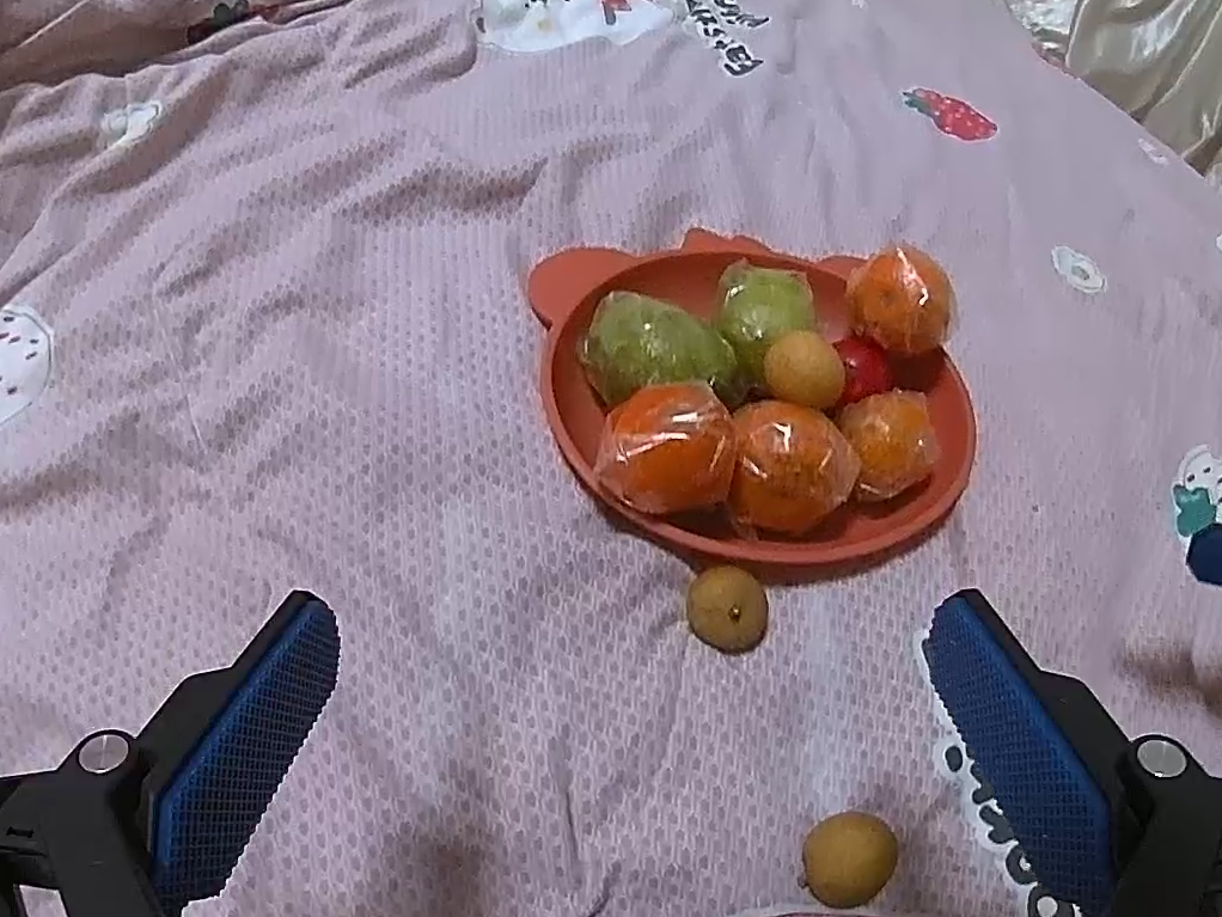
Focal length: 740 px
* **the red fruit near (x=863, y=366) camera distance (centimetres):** 25.5
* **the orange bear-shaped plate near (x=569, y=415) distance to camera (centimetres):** 23.2
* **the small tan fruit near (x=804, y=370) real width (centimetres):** 2.6
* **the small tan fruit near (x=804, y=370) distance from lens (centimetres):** 22.9
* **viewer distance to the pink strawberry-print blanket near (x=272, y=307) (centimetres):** 23.8
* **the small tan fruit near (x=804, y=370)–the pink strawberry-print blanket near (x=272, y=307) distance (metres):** 0.183
